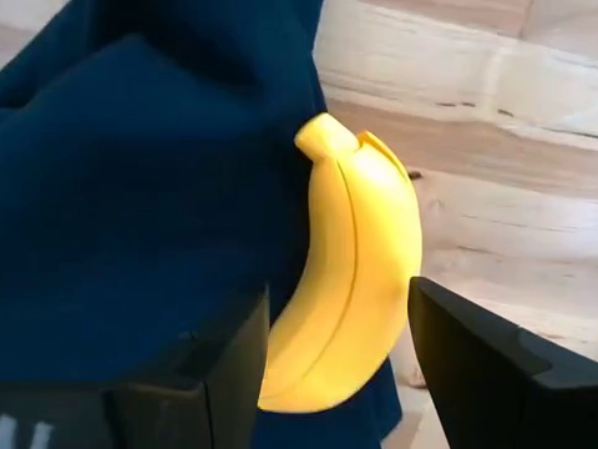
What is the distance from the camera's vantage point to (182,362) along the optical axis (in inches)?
2.47

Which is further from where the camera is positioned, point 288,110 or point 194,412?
point 288,110

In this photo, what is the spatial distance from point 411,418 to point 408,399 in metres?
0.010

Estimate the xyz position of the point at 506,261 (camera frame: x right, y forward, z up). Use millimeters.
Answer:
(74, 143, -13)

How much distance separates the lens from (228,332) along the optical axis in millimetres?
74

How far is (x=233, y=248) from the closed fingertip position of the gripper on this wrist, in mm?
42

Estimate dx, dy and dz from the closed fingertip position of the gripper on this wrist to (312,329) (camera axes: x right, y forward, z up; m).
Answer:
(-0.008, 0.012, -0.013)

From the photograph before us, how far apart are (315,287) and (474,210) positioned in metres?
0.062

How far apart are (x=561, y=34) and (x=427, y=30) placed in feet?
0.131

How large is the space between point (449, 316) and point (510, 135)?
7.8 centimetres

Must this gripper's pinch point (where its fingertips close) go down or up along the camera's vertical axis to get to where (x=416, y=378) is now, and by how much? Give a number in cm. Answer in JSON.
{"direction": "down", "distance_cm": 4.3}

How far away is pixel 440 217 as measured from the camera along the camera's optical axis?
138 mm

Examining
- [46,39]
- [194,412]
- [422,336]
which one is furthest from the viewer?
[46,39]

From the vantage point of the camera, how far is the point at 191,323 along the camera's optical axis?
140mm

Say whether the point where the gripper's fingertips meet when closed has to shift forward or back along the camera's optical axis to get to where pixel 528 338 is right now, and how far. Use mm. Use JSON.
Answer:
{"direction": "back", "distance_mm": 39}

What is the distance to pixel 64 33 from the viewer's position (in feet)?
0.373

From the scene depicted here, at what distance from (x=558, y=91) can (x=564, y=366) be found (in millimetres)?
99

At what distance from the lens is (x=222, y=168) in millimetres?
119

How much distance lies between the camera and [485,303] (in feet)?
0.489

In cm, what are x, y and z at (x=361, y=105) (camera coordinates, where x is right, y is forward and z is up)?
(2.0, 12.6, 3.7)

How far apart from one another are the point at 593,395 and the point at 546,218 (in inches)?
4.26

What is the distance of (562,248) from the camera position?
142 millimetres

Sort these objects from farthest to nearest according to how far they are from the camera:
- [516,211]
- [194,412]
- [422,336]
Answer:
[516,211], [422,336], [194,412]

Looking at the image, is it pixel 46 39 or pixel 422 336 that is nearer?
pixel 422 336

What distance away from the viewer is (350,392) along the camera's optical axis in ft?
0.423

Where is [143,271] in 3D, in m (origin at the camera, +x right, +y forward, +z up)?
(-0.051, 0.132, -0.015)
